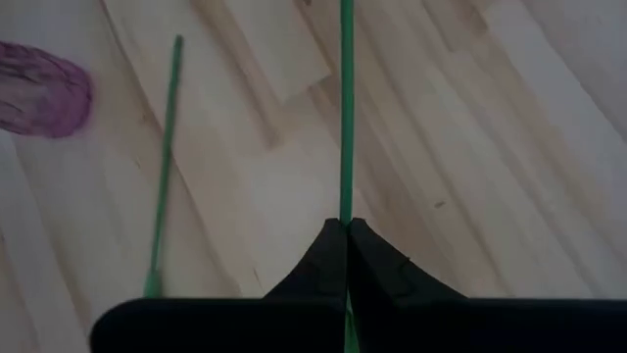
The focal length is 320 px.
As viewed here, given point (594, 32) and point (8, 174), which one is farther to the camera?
point (8, 174)

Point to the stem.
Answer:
[345, 108]

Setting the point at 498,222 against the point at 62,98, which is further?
the point at 62,98

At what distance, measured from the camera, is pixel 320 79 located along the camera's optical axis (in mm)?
218

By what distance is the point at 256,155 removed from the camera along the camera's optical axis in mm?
227

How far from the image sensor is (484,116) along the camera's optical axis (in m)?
0.193

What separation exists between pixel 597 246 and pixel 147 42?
1.106 feet

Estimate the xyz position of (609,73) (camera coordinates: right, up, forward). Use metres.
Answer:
(0.166, 0.059, 0.179)

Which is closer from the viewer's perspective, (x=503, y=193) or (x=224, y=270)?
(x=503, y=193)

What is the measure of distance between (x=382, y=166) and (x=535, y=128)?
0.092 metres

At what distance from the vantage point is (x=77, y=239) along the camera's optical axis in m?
0.260

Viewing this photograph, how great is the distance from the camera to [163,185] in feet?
0.795

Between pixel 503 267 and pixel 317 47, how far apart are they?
18.4cm

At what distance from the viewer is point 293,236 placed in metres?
0.218

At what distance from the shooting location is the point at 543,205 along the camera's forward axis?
0.604 feet

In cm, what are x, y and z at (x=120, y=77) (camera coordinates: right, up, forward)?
(-16.1, 8.1, 25.7)

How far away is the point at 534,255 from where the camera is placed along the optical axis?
184mm

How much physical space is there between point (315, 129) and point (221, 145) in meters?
0.072
